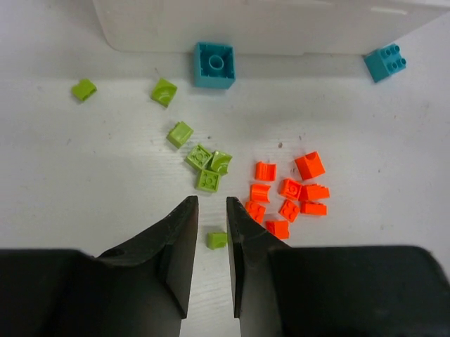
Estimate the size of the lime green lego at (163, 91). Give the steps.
Physical span ≈ 1.8 cm
Endpoints: (158, 102), (169, 82)
Apparent span = √((169 − 158)² + (102 − 82)²) = 23 px
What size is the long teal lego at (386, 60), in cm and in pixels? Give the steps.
Physical span ≈ 3.8 cm
Endpoints: (369, 69), (400, 54)
Apparent span = √((400 − 369)² + (69 − 54)²) = 34 px
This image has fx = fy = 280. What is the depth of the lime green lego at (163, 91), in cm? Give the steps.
Depth = focal length × physical span ÷ apparent span = 280 × 1.8 ÷ 23 = 21.9 cm
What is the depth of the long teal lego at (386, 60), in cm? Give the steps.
Depth = focal length × physical span ÷ apparent span = 280 × 3.8 ÷ 34 = 31.3 cm
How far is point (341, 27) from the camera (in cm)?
24.1
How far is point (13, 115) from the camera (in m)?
0.20
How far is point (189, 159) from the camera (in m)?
0.22
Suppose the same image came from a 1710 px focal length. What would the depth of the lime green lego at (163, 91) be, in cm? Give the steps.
Depth = focal length × physical span ÷ apparent span = 1710 × 1.8 ÷ 23 = 133.8 cm
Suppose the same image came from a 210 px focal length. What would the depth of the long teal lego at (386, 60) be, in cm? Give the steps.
Depth = focal length × physical span ÷ apparent span = 210 × 3.8 ÷ 34 = 23.5 cm
